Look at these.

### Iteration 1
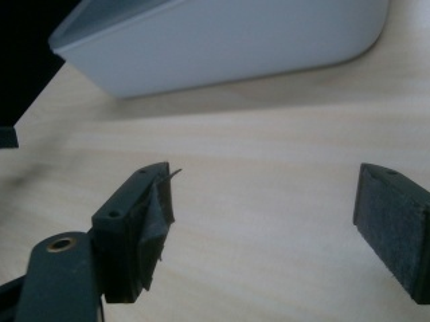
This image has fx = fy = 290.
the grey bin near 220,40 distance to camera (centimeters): 22
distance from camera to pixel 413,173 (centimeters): 14
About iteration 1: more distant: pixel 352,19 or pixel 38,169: pixel 38,169
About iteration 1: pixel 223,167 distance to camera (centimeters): 21

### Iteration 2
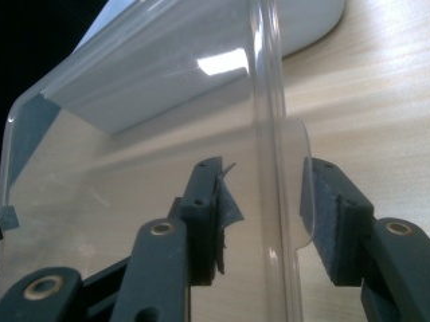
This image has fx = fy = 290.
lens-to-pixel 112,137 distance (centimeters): 32
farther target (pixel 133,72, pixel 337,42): pixel 133,72
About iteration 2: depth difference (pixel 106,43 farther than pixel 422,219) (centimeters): 15
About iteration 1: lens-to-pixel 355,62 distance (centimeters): 19
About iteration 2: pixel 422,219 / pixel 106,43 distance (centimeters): 27
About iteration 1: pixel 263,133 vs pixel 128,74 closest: pixel 263,133
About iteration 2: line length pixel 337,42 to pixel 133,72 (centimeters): 18
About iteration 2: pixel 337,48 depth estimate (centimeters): 20
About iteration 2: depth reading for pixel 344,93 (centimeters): 18
